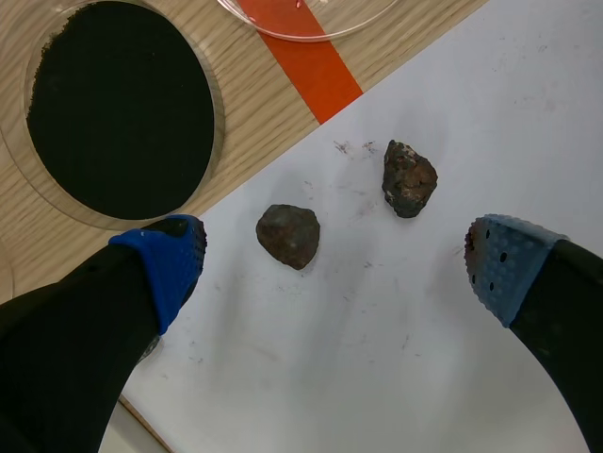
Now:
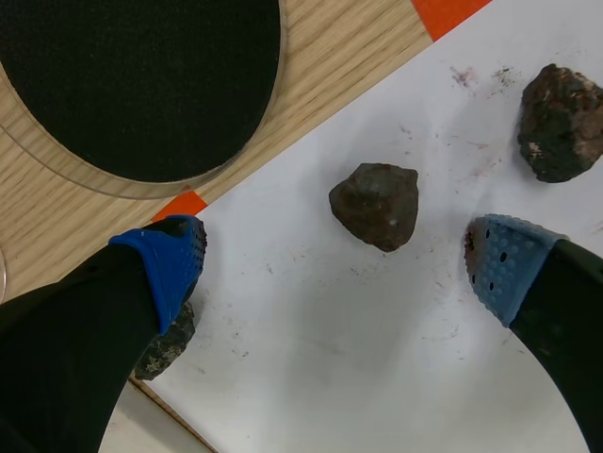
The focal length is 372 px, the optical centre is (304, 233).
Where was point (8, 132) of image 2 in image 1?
[30, 182]
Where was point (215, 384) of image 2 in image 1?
[175, 389]
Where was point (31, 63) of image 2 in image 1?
[52, 137]
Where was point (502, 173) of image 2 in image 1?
[379, 212]
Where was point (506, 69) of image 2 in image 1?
[370, 142]
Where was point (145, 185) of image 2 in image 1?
[126, 222]
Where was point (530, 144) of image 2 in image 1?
[387, 192]
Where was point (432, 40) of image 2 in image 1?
[320, 123]
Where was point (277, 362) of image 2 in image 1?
[225, 367]
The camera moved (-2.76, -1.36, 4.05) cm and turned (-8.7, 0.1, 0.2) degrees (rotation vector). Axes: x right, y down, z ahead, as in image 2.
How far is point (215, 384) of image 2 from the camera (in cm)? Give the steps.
Match in image 1: (175, 389)
Lens distortion: small
Corrected for the turn = (175, 389) rotated by (8.7, -0.1, -0.2) degrees = (181, 327)
Disparity in y = 327 − 384 = -57 px
Pixels from centre = 327 − 233 = 94 px
Depth = (focal length × move down − pixels from centre × move ahead) ÷ disparity = (372 × (-1.36) − 94 × 4.05) ÷ (-57) = (-505.92 − 380.7) ÷ (-57) = -886.62 ÷ (-57) = 15.6 cm
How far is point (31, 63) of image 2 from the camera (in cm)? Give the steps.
Match in image 1: (52, 137)
Lens distortion: small
Corrected for the turn = (52, 137) rotated by (8.7, -0.1, -0.2) degrees = (37, 75)
Disparity in y = 75 − 63 = 12 px
Pixels from centre = 75 − 233 = -158 px
Depth = (focal length × move down − pixels from centre × move ahead) ÷ disparity = (372 × (-1.36) − (-158) × 4.05) ÷ 12 = (-505.92 − (-639.9)) ÷ 12 = 133.98 ÷ 12 = 11.2 cm
